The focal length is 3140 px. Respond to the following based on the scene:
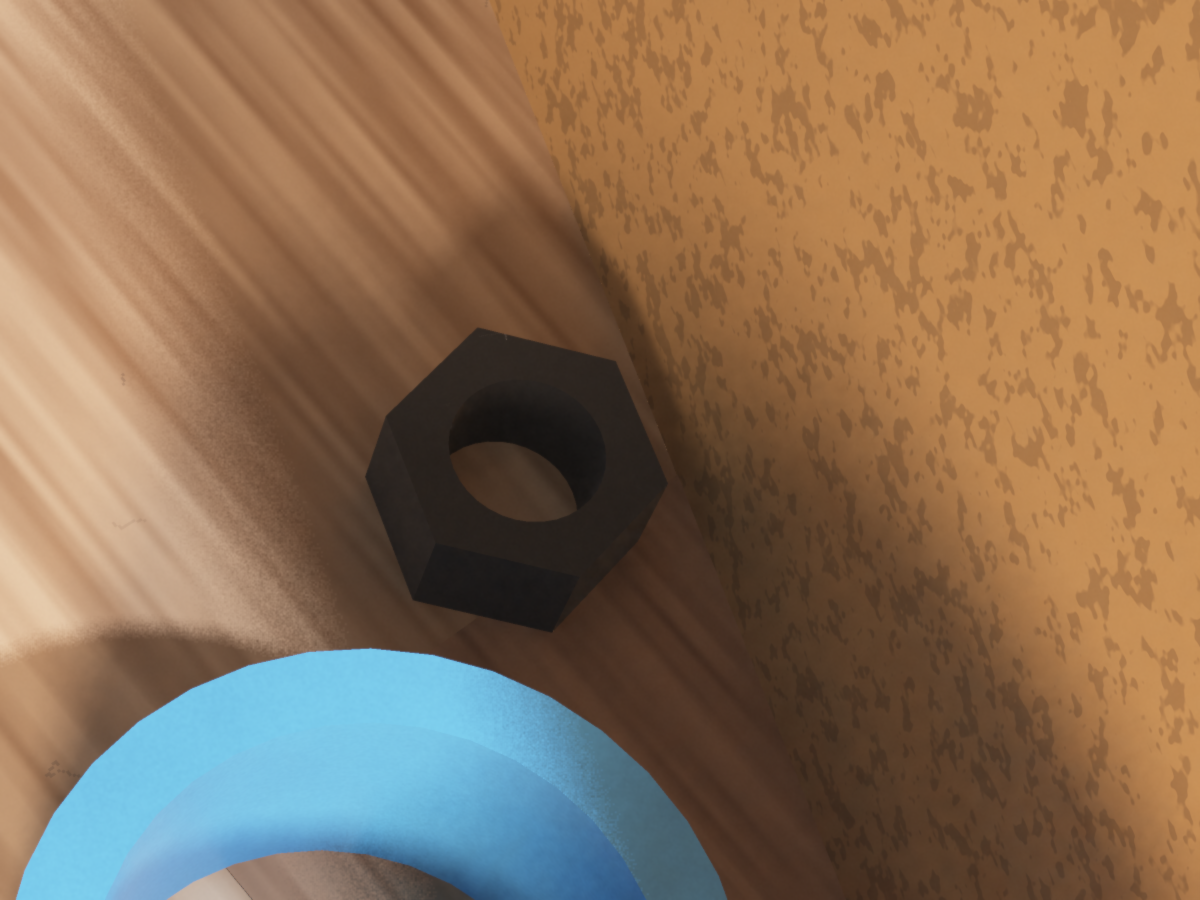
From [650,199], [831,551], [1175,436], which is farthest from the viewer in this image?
[650,199]

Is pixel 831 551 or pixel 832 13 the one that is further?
pixel 831 551

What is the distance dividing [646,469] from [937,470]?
73 millimetres

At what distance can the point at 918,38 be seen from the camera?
15.71 inches

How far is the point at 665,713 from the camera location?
0.485m

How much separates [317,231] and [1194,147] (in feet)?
0.662

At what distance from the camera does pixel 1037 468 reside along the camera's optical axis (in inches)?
15.47

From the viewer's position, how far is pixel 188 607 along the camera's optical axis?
47.6 cm

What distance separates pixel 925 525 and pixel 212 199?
146 mm

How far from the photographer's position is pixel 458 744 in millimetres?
425

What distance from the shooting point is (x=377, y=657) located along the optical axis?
1.397 ft

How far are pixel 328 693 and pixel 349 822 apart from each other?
0.123 ft

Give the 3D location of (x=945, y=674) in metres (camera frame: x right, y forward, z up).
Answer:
(0.047, 0.429, -0.031)

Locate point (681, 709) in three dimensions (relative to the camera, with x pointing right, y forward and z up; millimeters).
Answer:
(13, 486, -40)

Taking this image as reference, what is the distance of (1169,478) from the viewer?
0.364 meters

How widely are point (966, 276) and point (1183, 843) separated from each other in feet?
0.251

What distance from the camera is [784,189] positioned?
0.446m

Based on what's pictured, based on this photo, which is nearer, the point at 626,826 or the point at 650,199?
the point at 626,826

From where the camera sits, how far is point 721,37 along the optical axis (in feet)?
1.494

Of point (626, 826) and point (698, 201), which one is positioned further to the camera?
point (698, 201)

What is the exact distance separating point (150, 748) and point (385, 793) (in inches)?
1.69

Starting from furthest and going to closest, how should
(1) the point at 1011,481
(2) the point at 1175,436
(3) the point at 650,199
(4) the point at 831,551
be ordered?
(3) the point at 650,199 → (4) the point at 831,551 → (1) the point at 1011,481 → (2) the point at 1175,436

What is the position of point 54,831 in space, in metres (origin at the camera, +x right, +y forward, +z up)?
(-0.070, 0.404, -0.049)
